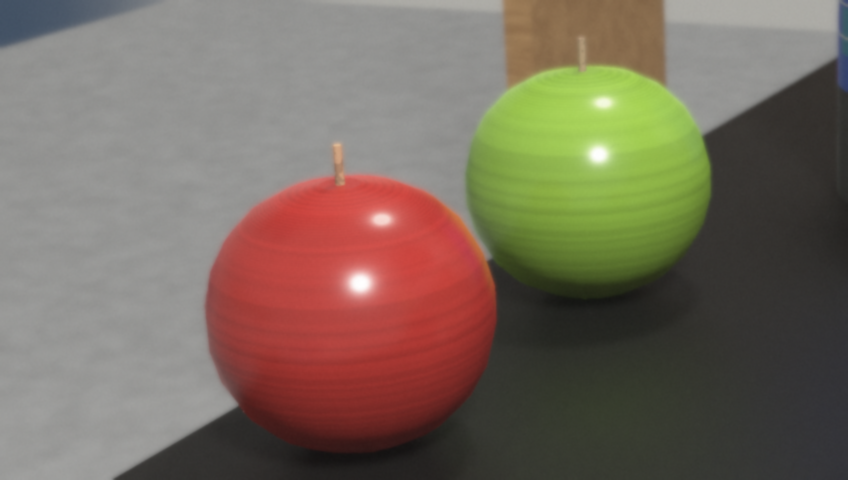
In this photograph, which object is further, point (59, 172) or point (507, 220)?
point (59, 172)

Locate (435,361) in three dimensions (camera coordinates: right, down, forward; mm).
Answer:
(3, 29, 435)

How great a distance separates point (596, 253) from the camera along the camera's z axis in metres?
0.531

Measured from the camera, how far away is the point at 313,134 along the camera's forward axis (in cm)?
440.8

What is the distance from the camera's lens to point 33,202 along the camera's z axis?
399.2 cm

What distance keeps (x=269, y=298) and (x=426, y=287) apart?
0.123ft

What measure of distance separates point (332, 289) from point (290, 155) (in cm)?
382.3

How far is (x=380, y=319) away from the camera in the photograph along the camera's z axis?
1.402 feet

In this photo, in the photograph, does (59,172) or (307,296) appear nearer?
(307,296)

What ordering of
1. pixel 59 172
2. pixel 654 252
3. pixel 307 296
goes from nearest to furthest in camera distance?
pixel 307 296 → pixel 654 252 → pixel 59 172

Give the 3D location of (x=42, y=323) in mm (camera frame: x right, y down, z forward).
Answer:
(-683, 149, 3237)

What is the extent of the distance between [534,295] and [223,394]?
2336 millimetres

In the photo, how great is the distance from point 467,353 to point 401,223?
3.6 cm

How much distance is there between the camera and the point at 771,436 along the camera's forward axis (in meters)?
0.457

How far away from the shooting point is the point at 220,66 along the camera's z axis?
5229 mm

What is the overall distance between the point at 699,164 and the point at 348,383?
161mm

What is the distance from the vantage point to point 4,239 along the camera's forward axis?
3.741m

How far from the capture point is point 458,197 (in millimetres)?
3819

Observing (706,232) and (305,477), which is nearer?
(305,477)

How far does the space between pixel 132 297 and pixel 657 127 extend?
9.441 ft

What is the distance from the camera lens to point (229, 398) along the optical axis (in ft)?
9.348

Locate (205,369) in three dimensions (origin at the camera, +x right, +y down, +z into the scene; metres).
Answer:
(-0.359, 0.213, 2.974)

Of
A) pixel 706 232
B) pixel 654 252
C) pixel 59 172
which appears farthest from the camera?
pixel 59 172
